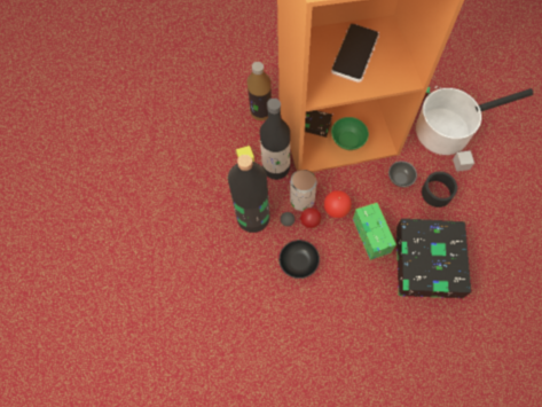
The range from the camera to the can at (303, 189) is 1.3 metres.
The z-distance from the camera to the bottle at (275, 142) is 1.2 metres.
The ball at (311, 218) sits 1.3 metres from the camera.
